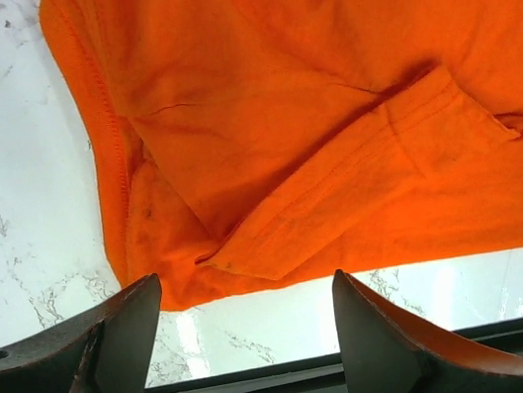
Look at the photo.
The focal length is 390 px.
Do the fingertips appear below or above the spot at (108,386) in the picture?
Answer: In the picture, the fingertips are above the spot at (108,386).
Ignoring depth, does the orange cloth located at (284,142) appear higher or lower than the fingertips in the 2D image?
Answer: The orange cloth located at (284,142) is higher in the 2D image.
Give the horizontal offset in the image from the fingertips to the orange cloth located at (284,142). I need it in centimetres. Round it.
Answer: 2 centimetres right, more or less.
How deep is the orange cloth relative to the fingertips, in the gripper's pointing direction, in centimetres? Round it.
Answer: 9 centimetres from the fingertips.
